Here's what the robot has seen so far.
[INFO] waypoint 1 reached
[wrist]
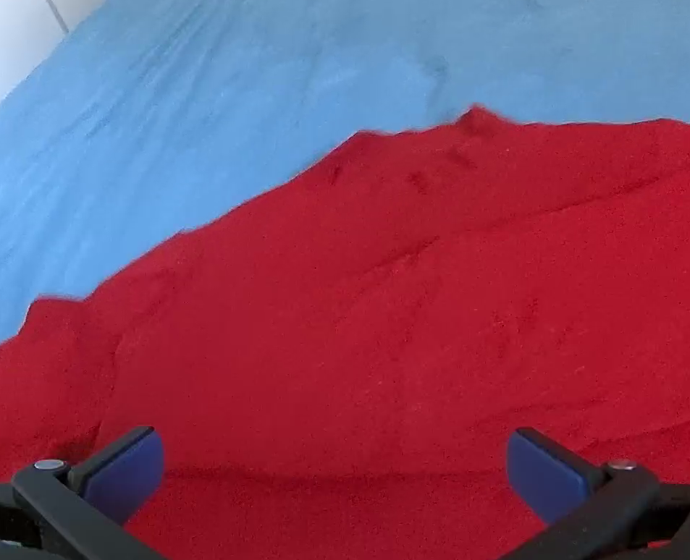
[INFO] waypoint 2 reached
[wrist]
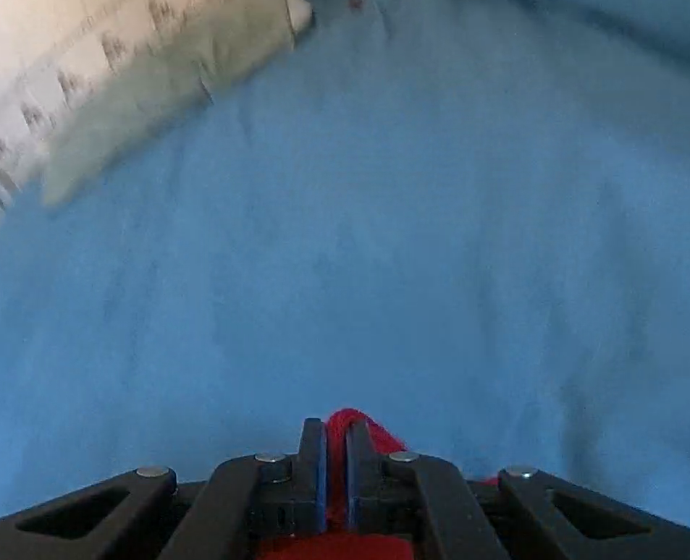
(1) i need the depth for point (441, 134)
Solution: 35.2 cm
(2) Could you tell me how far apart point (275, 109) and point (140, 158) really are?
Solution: 27.7 cm
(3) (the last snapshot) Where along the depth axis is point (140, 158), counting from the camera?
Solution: 73.5 cm
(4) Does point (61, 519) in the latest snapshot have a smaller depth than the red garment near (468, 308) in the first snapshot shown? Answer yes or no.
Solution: Yes
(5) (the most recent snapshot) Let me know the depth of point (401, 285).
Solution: 27.1 cm
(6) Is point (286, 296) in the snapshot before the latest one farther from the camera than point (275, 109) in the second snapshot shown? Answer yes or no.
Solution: No
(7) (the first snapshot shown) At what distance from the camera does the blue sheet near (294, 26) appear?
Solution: 54.7 cm
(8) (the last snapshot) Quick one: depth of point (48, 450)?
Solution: 33.2 cm
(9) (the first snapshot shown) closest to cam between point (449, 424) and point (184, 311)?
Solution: Point (449, 424)
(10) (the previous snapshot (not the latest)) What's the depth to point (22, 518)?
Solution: 7.3 cm
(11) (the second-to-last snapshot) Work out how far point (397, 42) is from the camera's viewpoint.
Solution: 44.9 cm
